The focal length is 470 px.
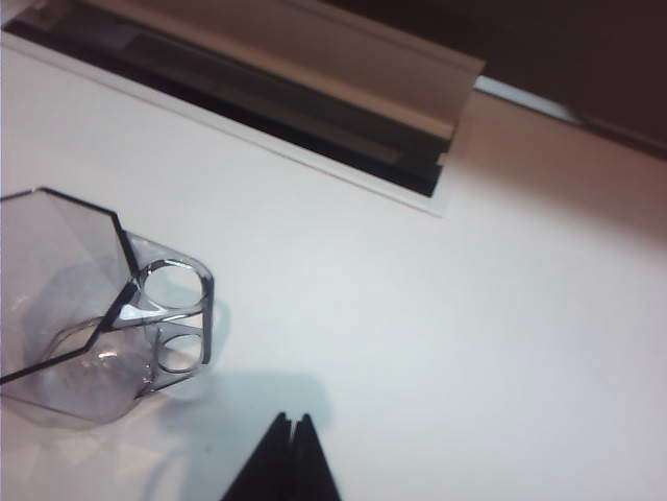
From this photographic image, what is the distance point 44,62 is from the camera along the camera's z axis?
0.371m

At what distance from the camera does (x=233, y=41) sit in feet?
1.355

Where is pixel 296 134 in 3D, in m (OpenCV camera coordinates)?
(-0.034, -0.089, 0.369)

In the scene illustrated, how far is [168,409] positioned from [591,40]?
36.9cm

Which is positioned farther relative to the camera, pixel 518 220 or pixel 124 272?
pixel 518 220

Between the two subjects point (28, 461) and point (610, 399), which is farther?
point (610, 399)

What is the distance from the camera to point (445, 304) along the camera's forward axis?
0.309 metres

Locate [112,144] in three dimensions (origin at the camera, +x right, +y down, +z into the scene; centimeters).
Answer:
(-16.1, -7.4, 33.8)

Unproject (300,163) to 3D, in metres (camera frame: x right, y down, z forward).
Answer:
(-0.029, -0.064, 0.354)

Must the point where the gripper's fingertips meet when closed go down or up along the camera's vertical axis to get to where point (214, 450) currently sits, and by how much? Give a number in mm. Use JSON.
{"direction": "down", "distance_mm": 67}

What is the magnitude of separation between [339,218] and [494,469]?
180 mm

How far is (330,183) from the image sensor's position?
1.141 ft

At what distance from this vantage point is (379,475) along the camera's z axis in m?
0.251

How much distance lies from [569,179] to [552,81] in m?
0.078

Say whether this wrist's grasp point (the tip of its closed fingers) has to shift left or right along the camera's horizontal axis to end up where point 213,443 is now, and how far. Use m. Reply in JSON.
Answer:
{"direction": "left", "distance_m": 0.057}

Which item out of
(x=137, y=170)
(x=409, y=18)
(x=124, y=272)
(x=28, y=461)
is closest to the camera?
(x=124, y=272)

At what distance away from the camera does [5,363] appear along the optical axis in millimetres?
254

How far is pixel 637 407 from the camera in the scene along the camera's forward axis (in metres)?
0.291

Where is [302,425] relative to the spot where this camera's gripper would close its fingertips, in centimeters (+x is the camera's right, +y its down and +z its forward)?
(-1.0, 5.6, 15.4)

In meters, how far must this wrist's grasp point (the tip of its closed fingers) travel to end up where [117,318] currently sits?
0.107

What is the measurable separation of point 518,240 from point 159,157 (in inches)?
10.40

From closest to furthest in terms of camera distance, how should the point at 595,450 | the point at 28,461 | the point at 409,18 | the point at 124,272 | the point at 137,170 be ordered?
1. the point at 124,272
2. the point at 28,461
3. the point at 595,450
4. the point at 137,170
5. the point at 409,18

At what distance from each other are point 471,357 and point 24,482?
24.7cm

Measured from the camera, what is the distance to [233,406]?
259 mm

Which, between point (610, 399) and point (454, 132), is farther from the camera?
point (454, 132)

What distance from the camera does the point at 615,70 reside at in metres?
0.352

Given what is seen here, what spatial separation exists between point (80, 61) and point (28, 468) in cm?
29.9
